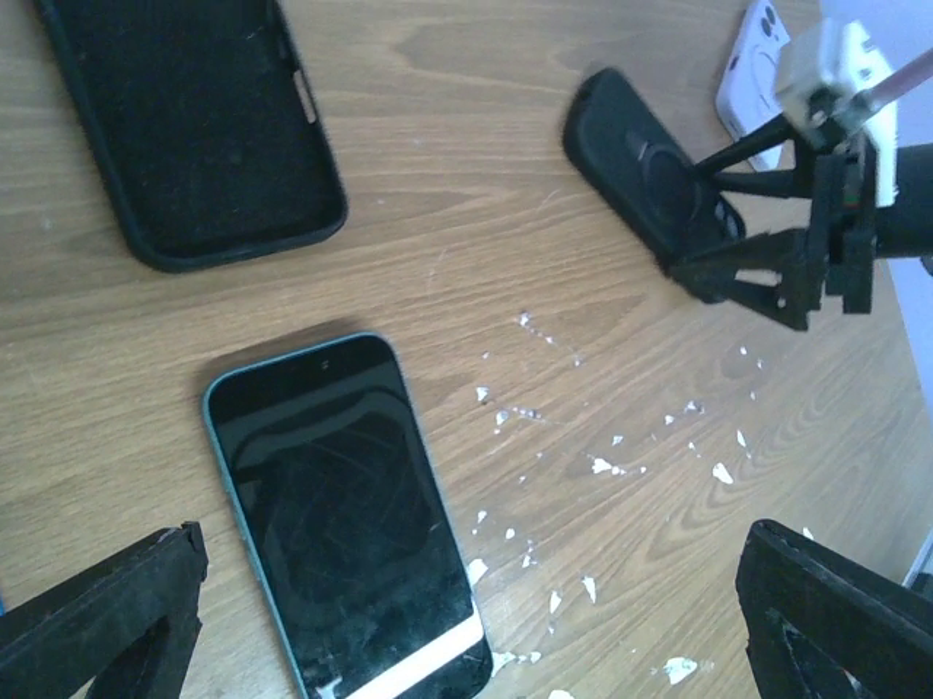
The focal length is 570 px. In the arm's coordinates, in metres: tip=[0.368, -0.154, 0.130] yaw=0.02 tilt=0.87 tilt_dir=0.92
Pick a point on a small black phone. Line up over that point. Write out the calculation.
Small black phone: at (322, 452)
Going straight down, the gripper lands at: (263, 519)
Gap right in the picture: about 0.019 m
Gap up in the picture: about 0.022 m
Picture right, in the arm's axes = (cos(yaw), sin(yaw)) = (cos(0.02), sin(0.02)) = (1.000, 0.020)
Picture up, in the arm's axes = (-sin(yaw), cos(yaw)) = (-0.020, 1.000)
Move = gap right * picture right + gap up * picture up = 0.019 * (1.000, 0.020) + 0.022 * (-0.020, 1.000) = (0.019, 0.022) m
New position = tip + move = (0.368, -0.154) + (0.019, 0.022) = (0.387, -0.132) m
Length of the move = sqrt(0.019^2 + 0.022^2) = 0.029 m
Lined up before moving (within 0.02 m)? 0.029 >= 0.02, so no
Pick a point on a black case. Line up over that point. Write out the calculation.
Black case: at (206, 134)
Going straight down, the gripper lands at: (263, 519)
Gap right in the picture: about -0.026 m
Gap up in the picture: about 0.128 m
Picture right, in the arm's axes = (cos(yaw), sin(yaw)) = (cos(0.02), sin(0.02)) = (1.000, 0.020)
Picture up, in the arm's axes = (-sin(yaw), cos(yaw)) = (-0.020, 1.000)
Move = gap right * picture right + gap up * picture up = -0.026 * (1.000, 0.020) + 0.128 * (-0.020, 1.000) = (-0.029, 0.127) m
New position = tip + move = (0.368, -0.154) + (-0.029, 0.127) = (0.339, -0.027) m
Length of the move = sqrt((-0.029)^2 + 0.127^2) = 0.130 m
Lined up before moving (within 0.02 m)? 0.130 >= 0.02, so no
